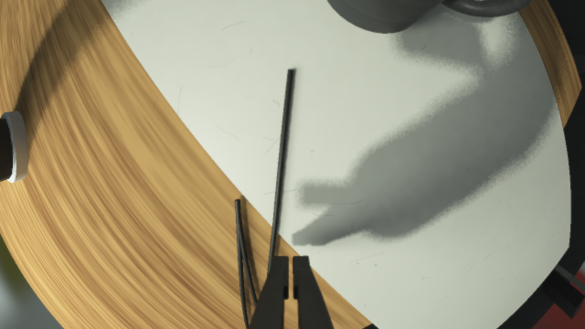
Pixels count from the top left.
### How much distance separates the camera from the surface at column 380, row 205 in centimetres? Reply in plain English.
Close to 13.4 cm.

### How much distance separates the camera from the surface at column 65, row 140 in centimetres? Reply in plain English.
Close to 13.6 cm.

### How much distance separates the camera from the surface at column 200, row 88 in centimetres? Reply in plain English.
Close to 12.3 cm.

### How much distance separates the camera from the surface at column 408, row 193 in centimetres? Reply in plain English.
Close to 13.2 cm.

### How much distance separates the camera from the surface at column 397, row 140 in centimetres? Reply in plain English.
Close to 12.5 cm.

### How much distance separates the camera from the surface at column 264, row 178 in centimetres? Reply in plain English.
Close to 13.3 cm.

